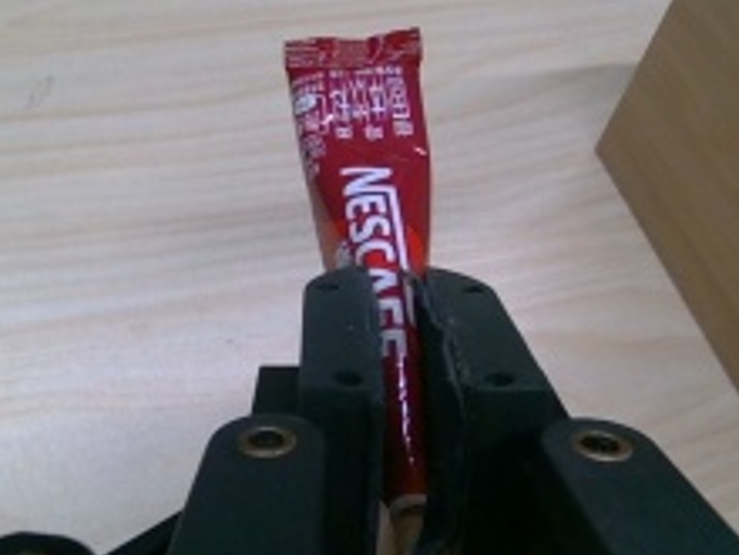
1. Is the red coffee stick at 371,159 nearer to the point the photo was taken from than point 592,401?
Yes
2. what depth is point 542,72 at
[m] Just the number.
0.273
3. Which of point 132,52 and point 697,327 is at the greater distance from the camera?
point 132,52
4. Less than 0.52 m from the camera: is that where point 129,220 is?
Yes
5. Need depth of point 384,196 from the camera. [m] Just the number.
0.103
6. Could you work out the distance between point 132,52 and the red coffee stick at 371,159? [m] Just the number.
0.181
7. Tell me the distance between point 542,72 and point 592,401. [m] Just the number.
0.134
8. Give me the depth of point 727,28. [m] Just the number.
0.188
